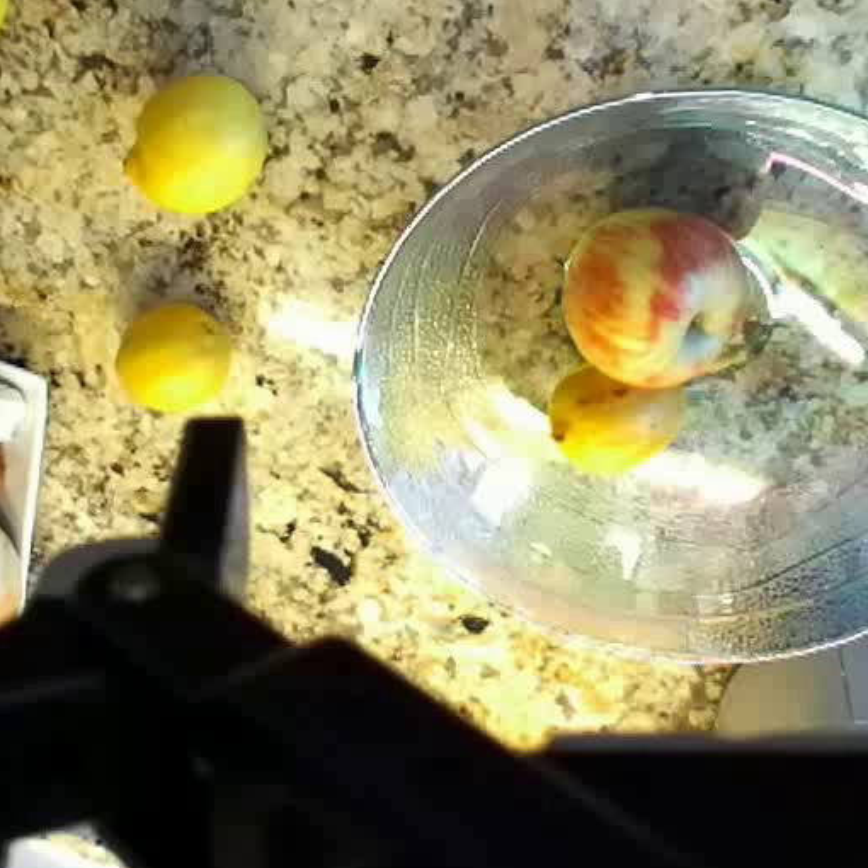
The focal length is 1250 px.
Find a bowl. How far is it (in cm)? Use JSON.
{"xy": [725, 555], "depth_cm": 65.6}
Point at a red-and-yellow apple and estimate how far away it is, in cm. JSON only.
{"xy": [664, 305], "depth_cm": 53.6}
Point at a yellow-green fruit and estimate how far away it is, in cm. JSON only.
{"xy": [203, 135], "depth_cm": 57.5}
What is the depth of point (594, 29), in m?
0.57
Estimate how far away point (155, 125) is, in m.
0.58
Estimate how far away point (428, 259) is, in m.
0.56
